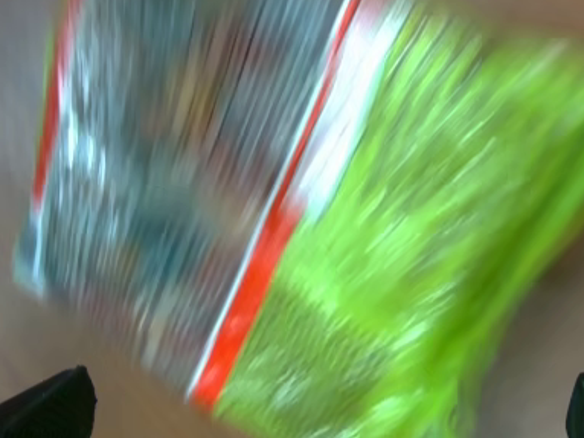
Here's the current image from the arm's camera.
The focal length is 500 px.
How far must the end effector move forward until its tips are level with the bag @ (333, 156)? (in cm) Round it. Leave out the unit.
6
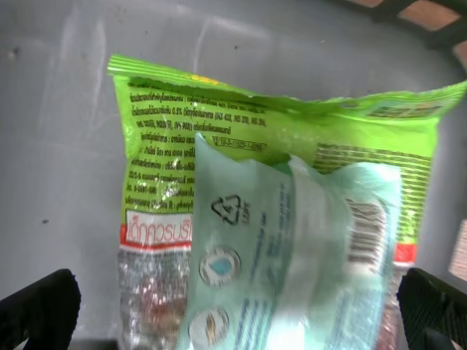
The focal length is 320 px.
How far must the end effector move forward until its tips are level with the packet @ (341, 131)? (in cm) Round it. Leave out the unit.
6
